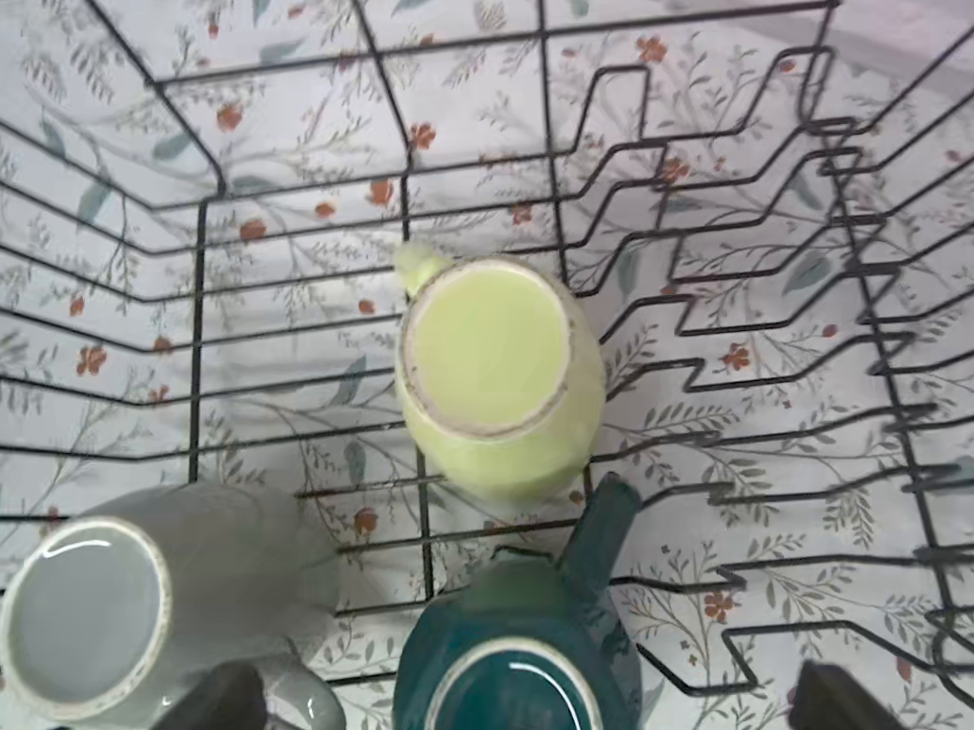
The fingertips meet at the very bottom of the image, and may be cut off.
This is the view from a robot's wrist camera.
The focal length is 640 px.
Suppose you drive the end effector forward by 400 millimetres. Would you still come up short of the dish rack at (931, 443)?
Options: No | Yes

No

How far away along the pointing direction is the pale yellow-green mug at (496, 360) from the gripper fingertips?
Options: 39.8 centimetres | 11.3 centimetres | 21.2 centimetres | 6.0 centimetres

11.3 centimetres

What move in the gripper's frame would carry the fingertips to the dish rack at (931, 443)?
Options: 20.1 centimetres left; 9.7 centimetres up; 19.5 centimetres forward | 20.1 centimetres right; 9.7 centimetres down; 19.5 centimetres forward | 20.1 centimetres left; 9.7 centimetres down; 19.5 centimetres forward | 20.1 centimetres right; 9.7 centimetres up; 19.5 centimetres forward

20.1 centimetres right; 9.7 centimetres down; 19.5 centimetres forward

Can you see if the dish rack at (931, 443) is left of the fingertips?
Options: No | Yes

No

